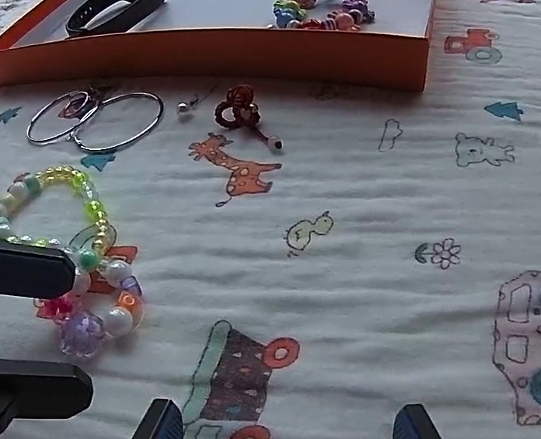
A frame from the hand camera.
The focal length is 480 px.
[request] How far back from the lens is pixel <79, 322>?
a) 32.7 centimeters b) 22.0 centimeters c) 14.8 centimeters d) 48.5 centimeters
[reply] c
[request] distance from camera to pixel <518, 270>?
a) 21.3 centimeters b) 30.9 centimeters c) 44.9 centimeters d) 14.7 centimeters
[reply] d
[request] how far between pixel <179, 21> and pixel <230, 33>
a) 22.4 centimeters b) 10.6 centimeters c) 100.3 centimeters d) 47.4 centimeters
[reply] b
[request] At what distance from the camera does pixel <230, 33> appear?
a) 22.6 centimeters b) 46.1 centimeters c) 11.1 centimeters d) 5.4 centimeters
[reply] a
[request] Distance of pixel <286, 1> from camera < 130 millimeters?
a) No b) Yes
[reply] a
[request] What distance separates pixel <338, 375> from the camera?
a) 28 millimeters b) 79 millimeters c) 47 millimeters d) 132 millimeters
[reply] d
